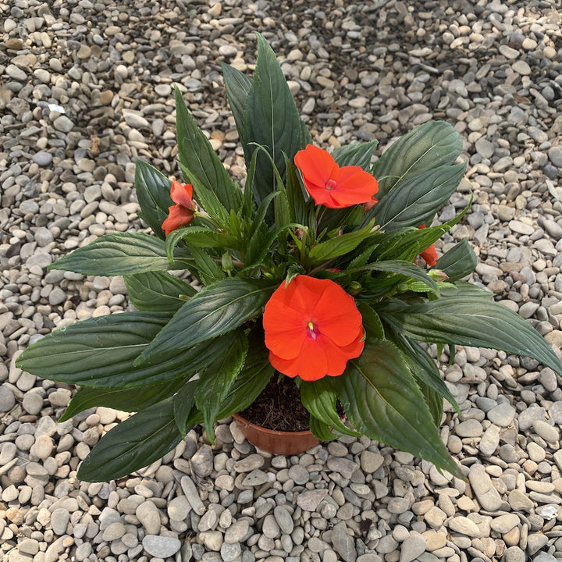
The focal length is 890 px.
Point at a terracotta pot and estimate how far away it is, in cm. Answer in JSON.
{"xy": [276, 438], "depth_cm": 97.7}
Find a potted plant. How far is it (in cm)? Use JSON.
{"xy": [282, 289], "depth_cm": 78.1}
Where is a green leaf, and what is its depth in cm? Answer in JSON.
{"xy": [115, 353], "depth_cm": 80.4}
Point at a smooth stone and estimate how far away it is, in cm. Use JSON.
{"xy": [484, 488], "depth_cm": 101.3}
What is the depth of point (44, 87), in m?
1.36
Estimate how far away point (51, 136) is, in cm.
132.7
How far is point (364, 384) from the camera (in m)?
0.80
